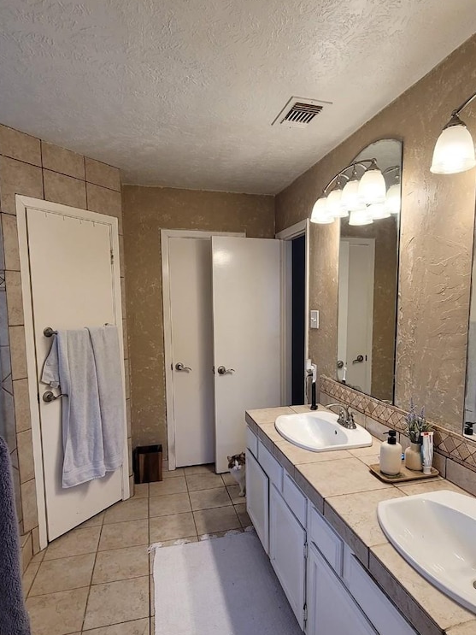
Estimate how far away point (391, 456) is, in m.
1.458
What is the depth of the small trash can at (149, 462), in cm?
313.9
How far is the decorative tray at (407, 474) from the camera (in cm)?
145.5
